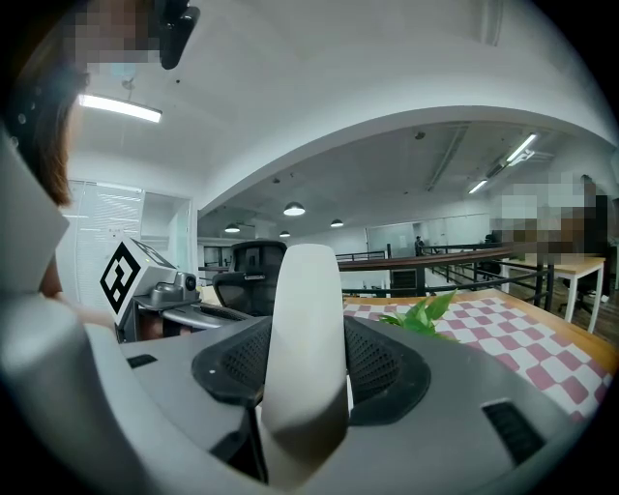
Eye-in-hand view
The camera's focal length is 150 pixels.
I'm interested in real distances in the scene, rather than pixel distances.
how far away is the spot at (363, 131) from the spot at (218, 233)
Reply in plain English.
Taking depth into account, the spot at (218, 233) and the spot at (363, 131) are 571.0 centimeters apart.
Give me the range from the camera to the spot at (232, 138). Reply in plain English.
In this image, the depth of the spot at (232, 138) is roughly 191.8 centimeters.
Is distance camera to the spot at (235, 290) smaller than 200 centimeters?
yes
